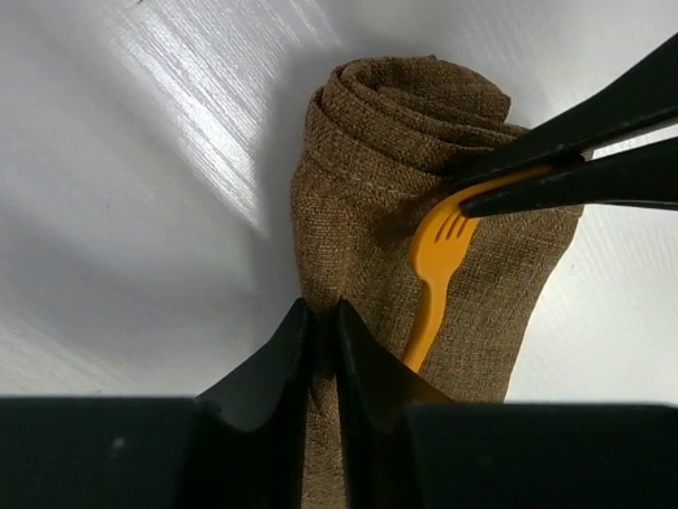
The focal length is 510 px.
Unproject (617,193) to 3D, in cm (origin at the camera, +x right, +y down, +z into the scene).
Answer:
(4.7, -1.0, 8.7)

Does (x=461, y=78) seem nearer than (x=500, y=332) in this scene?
Yes

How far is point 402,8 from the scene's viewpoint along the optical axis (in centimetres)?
13.1

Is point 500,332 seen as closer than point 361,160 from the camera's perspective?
No

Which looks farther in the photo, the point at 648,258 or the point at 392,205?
the point at 648,258

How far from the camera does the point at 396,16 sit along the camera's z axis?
0.429 ft

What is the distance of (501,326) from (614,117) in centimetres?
9.8

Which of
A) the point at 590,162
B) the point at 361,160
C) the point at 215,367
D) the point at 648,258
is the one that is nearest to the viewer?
the point at 590,162

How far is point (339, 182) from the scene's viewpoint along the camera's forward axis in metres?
0.125

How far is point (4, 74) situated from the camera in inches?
3.91

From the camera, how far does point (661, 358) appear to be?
271mm

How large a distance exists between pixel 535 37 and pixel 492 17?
18mm

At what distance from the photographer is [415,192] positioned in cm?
12.5

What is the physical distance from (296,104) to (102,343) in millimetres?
78

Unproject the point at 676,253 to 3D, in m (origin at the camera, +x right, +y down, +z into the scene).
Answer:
(0.156, -0.001, 0.236)

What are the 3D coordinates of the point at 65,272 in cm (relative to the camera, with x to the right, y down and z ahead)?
(-6.5, 0.4, 11.9)

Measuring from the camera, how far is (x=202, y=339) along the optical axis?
142 mm

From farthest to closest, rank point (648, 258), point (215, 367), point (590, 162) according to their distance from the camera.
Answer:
point (648, 258) → point (215, 367) → point (590, 162)

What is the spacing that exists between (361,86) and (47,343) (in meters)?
0.098

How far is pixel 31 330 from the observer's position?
0.121m

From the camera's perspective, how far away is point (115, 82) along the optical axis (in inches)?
4.27

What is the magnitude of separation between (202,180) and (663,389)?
0.285 m

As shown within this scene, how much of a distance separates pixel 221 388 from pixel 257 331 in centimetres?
6.4
